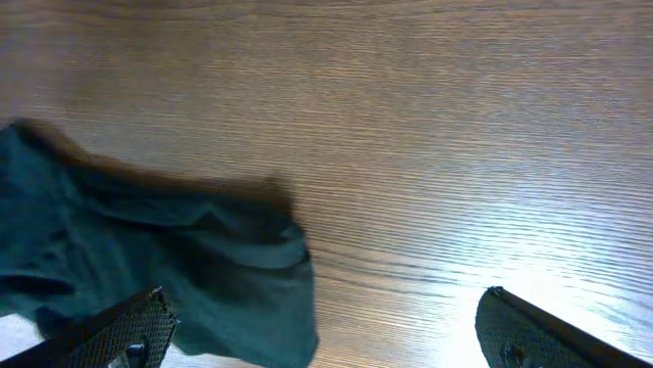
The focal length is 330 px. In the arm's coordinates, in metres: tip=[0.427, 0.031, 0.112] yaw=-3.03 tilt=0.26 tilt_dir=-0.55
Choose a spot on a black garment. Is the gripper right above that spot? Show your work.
Black garment: pixel (105, 236)
Spot straight below the gripper: (363, 189)
Gap right in the image ≈ -0.169 m
Gap up in the image ≈ -0.034 m
Image right, in the arm's axes = (cos(yaw), sin(yaw)) = (cos(-3.03), sin(-3.03)) = (-0.994, -0.111)
Image up, in the arm's axes = (-sin(yaw), cos(yaw)) = (0.111, -0.994)
Move = gap right × image right + gap up × image up = -0.169 × (-0.994, -0.111) + (-0.034) × (0.111, -0.994) = (0.164, 0.053) m
Target = tip + move = (0.427, 0.031) + (0.164, 0.053) = (0.591, 0.084) m
Distance to move = √(0.164² + 0.053²) = 0.172 m
Lined up (within 0.02 m)? 0.172 ≥ 0.02, so no
